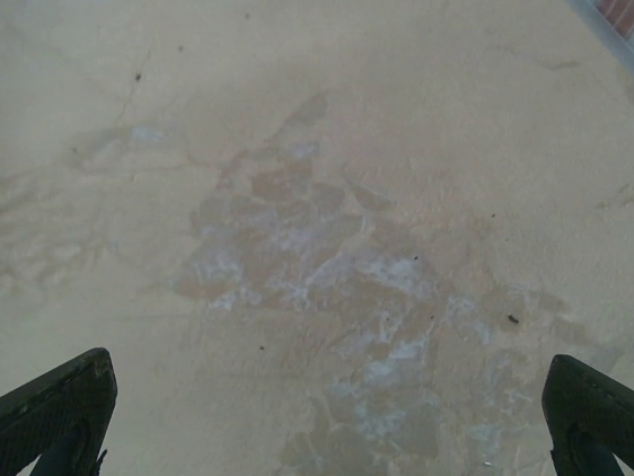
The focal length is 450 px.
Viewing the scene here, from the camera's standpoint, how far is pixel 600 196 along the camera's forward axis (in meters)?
0.190

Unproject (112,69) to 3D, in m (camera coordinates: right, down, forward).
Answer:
(-0.107, -0.089, 0.232)

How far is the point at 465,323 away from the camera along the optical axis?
0.171m

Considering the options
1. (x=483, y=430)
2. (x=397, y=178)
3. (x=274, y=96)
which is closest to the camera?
(x=483, y=430)

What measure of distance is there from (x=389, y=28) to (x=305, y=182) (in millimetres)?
106

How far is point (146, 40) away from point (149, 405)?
18.8 cm

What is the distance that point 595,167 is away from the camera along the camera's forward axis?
19.7 cm

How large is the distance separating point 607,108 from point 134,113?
231 millimetres

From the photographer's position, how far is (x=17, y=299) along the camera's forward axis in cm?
18.2

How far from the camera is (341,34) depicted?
0.236 metres

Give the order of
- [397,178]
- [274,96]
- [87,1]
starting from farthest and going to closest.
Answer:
[87,1] → [274,96] → [397,178]

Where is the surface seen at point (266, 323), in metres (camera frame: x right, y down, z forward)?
(-0.019, 0.033, 0.174)

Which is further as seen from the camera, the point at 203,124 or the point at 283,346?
the point at 203,124

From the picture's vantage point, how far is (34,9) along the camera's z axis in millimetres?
253

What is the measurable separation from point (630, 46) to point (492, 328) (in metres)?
0.233

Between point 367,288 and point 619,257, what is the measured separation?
0.105m

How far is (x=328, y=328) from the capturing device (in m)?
0.172

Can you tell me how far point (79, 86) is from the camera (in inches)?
8.96

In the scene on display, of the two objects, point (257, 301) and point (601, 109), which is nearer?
point (257, 301)

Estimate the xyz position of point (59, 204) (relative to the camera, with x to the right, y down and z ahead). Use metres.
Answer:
(-0.115, -0.015, 0.199)

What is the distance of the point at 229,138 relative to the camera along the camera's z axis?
0.211 meters

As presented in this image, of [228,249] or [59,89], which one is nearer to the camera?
[228,249]

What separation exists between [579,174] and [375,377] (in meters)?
0.129
